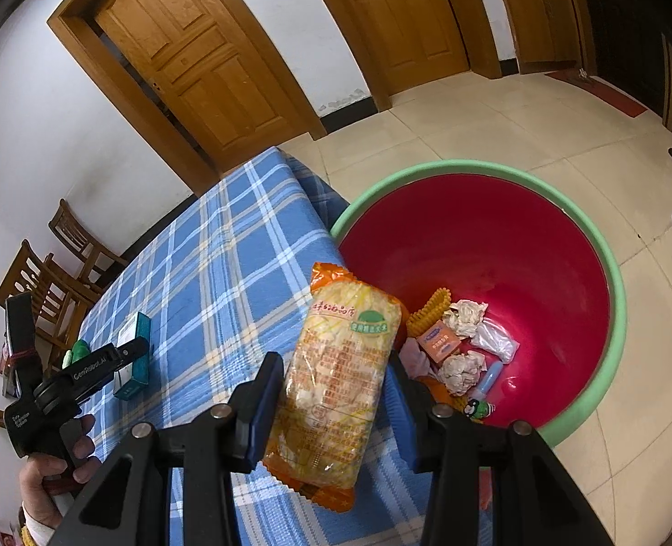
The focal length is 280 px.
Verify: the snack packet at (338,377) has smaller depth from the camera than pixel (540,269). yes
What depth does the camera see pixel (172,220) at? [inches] roughly 72.8 inches
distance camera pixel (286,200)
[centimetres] roughly 26.0 centimetres
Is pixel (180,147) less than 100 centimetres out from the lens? no
